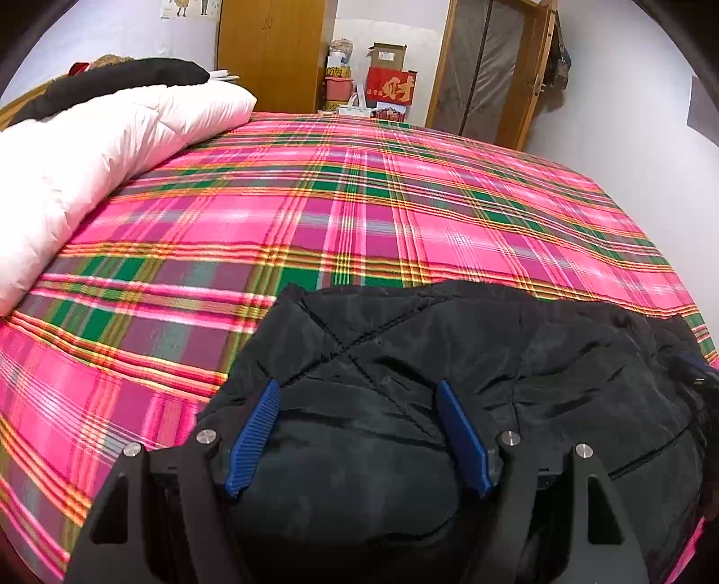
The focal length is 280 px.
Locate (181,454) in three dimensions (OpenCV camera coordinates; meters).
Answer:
(-0.048, 0.040, 0.057)

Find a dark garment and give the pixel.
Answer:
(122, 81)

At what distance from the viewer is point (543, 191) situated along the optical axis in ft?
1.797

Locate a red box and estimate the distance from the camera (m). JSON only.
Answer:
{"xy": [391, 88], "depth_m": 1.723}

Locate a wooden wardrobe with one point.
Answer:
(270, 54)

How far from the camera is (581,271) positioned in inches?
12.53

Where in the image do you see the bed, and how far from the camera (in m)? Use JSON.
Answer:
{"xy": [360, 202], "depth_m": 0.342}

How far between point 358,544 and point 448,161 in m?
0.672

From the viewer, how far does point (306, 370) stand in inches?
5.27

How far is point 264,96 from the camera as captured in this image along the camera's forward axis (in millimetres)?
1507

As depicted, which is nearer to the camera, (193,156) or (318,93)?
(193,156)

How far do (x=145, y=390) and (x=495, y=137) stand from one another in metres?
3.269

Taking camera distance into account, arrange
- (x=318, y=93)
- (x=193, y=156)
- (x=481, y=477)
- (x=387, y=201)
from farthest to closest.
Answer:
(x=318, y=93)
(x=193, y=156)
(x=387, y=201)
(x=481, y=477)

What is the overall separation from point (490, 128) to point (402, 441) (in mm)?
3182

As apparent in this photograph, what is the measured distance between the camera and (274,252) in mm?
257

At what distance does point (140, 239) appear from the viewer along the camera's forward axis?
0.838 ft

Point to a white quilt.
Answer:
(90, 148)

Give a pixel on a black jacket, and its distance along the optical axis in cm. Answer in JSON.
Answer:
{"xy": [450, 360], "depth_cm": 13.5}

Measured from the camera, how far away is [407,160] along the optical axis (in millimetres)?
512

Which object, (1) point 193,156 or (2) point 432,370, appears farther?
(1) point 193,156

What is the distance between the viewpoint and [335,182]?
0.385 m

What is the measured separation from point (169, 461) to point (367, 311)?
11.8 centimetres

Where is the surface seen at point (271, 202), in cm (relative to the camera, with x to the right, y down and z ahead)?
(-10.7, -13.6, 32.3)
